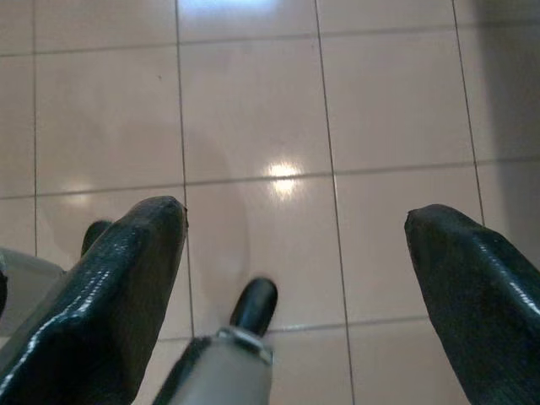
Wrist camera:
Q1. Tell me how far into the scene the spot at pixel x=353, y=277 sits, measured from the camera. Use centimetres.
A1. The camera is 65.9 cm from the spot at pixel x=353, y=277.

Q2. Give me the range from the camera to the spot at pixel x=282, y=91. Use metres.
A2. Depth: 0.695 m.

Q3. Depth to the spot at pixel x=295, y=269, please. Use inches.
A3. Maybe 25.9 in.

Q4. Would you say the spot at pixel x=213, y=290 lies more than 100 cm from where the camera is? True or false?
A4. false

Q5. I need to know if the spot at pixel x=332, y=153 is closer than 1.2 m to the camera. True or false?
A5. true

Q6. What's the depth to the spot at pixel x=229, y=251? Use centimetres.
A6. The depth is 66.3 cm.

